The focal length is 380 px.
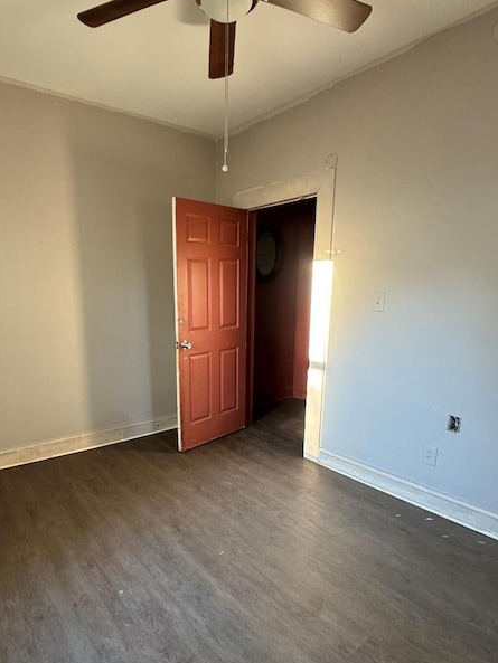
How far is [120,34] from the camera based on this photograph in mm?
2159

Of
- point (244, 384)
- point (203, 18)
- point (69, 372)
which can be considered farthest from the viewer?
point (244, 384)

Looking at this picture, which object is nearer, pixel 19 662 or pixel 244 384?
pixel 19 662

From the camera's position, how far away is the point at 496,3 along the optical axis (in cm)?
213

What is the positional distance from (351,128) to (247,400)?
7.73ft

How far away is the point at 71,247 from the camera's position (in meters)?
2.96

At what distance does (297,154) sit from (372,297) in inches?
50.3

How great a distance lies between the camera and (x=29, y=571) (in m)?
1.68

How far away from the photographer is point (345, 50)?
2.45 meters

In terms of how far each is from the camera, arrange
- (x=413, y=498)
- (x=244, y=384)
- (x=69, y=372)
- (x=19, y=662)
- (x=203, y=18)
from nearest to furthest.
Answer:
(x=19, y=662)
(x=203, y=18)
(x=413, y=498)
(x=69, y=372)
(x=244, y=384)

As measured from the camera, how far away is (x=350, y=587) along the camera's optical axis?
173cm

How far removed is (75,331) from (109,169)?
1.35m

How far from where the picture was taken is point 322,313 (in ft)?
9.65

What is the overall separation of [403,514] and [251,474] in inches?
40.0

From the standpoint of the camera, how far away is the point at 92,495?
2371 mm

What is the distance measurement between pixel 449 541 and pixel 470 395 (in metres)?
0.81

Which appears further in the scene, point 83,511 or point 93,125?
point 93,125

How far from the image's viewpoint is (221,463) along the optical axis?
2.92m

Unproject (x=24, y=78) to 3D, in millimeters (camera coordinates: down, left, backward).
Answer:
(-1710, 1551, -2600)

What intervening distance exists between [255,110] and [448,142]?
1.57 metres

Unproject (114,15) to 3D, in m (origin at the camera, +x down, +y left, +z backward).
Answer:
(-1.31, 0.57, -1.64)

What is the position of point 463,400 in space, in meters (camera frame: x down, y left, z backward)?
(0.41, -1.20, -2.26)

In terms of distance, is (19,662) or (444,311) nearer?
(19,662)
